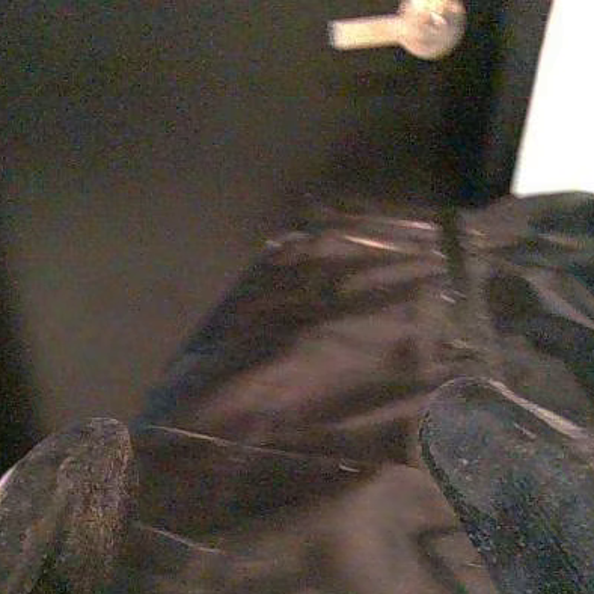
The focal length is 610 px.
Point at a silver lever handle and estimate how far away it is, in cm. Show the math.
Position in the image: (427, 29)
Edges: (329, 30), (463, 30)
Size in the image = 463 - 329 = 134 px
Actual size: about 13.4 cm
Depth = focal length * actual size / size in the image = 610 * 13.4 / 134 = 61.0 cm
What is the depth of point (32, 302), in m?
0.892
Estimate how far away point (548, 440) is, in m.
0.077
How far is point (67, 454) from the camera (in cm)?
8.4
